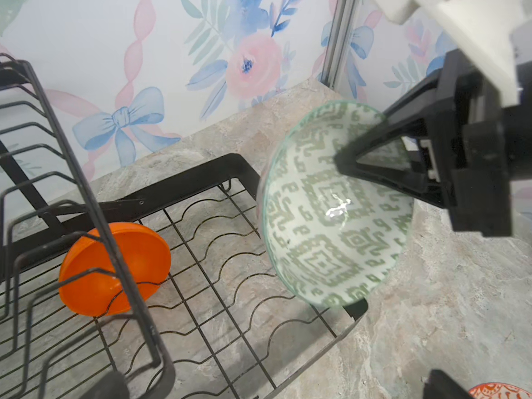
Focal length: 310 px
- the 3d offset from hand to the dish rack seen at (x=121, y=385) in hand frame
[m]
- left: 0.045 metres, up: 0.005 metres, back: 0.002 metres
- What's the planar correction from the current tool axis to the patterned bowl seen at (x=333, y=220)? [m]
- right: 0.049 metres, down: 0.030 metres
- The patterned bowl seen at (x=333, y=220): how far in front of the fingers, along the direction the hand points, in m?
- ~0.155 metres
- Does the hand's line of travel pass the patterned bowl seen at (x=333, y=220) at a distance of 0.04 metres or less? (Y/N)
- N
